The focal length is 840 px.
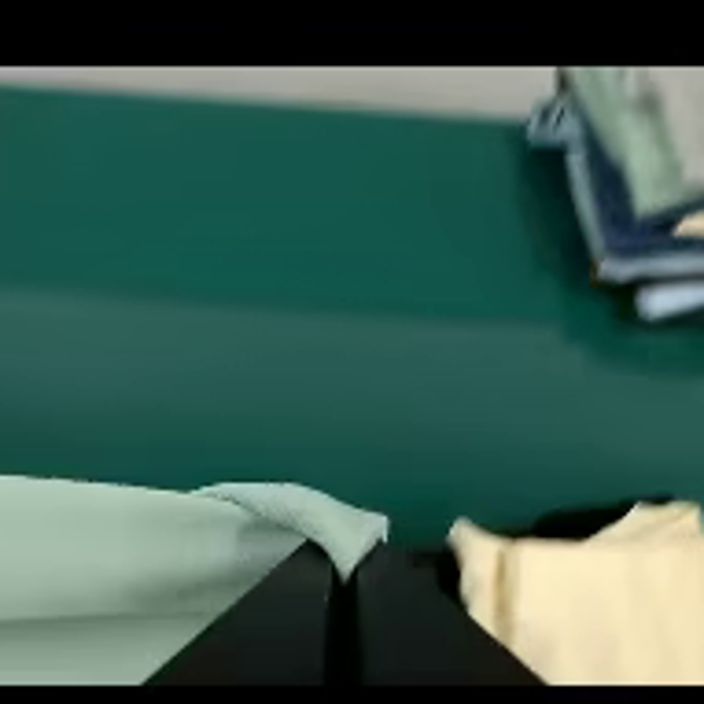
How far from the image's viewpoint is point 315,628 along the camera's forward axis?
121 mm

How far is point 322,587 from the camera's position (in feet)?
0.446

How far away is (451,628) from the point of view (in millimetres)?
120

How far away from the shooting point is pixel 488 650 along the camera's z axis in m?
0.113
